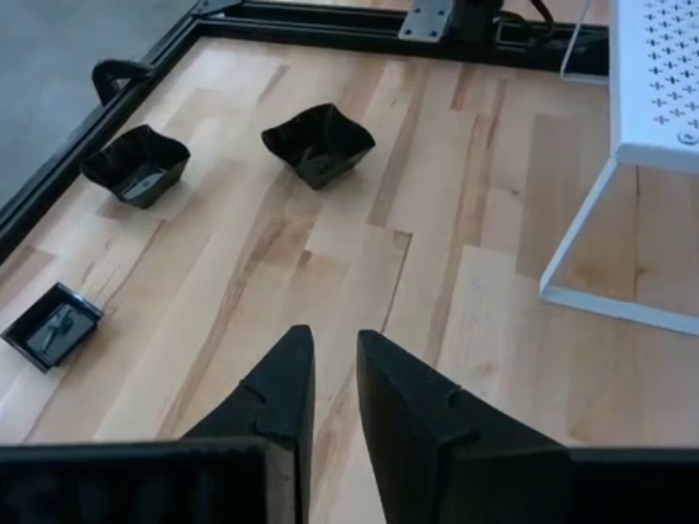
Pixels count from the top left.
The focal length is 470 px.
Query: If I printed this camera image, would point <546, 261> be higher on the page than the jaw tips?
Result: Yes.
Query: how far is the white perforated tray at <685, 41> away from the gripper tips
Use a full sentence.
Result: The white perforated tray at <685, 41> is located 33.7 cm from the end effector's fingertips.
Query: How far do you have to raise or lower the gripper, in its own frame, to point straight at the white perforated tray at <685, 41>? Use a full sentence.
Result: For the arm to point straight at the white perforated tray at <685, 41>, its up/down shift in the tool frame is 8.8 cm up.
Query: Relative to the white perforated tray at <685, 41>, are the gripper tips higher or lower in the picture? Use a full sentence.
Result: In the picture, the gripper tips appear lower than the white perforated tray at <685, 41>.
